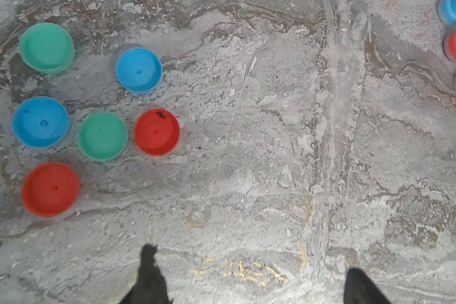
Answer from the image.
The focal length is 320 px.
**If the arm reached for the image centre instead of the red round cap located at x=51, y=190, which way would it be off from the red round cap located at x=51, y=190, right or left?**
Right

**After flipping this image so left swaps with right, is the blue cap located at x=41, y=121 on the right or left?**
Right

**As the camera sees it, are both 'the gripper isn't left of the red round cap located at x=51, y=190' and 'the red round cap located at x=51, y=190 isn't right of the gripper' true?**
Yes

